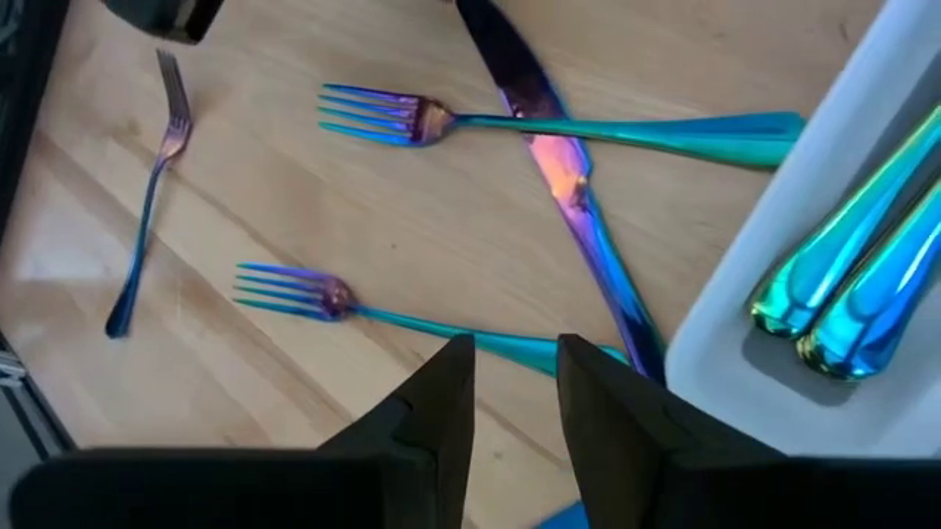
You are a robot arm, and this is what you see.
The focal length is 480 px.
<question>Gripper-to-knife near column 531, row 97 alignment offset, please.
(A) right 0.013 m, then down 0.052 m
(B) right 0.013 m, then up 0.052 m</question>
<answer>(B)</answer>
<question>Gripper-to-teal fork near column 746, row 140 alignment offset, please.
(A) right 0.082 m, then up 0.040 m
(B) right 0.082 m, then down 0.040 m
(C) left 0.082 m, then down 0.040 m
(D) left 0.082 m, then up 0.040 m</question>
<answer>(A)</answer>
<question>Looking at the gripper, is the handle near column 796, row 288 off to its left or its right?
(A) right
(B) left</question>
<answer>(A)</answer>
<question>how far in front of the tool tip is the teal fork near column 746, row 140, along the approach
(A) 0.070 m
(B) 0.100 m
(C) 0.049 m</question>
<answer>(A)</answer>
<question>fingertips to the knife near column 531, row 97, forward component along the tool axis only?
(A) 0.064 m
(B) 0.036 m
(C) 0.115 m</question>
<answer>(C)</answer>
<question>Along the approach direction, how far is the handle near column 796, row 288 past the fingertips?
(A) 0.089 m
(B) 0.057 m
(C) 0.036 m</question>
<answer>(C)</answer>
